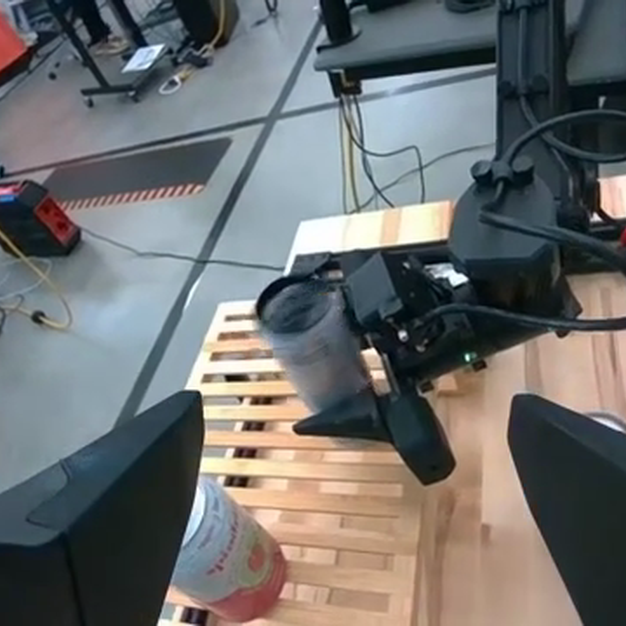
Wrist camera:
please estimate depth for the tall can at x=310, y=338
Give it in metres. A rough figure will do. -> 0.35 metres
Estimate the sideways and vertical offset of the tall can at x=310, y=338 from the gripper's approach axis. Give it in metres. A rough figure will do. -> 0.01 metres to the left, 0.08 metres down
